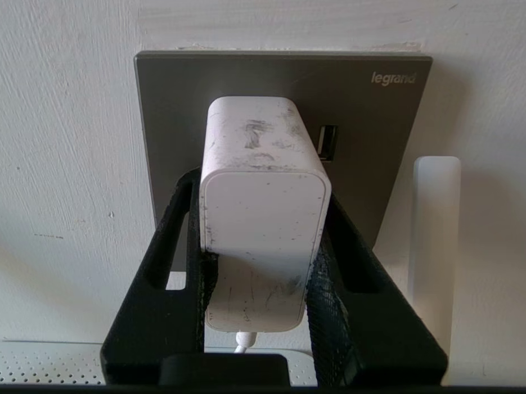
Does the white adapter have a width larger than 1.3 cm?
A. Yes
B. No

A.

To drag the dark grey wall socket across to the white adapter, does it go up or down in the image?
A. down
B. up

A.

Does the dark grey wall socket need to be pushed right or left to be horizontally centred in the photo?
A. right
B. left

B.

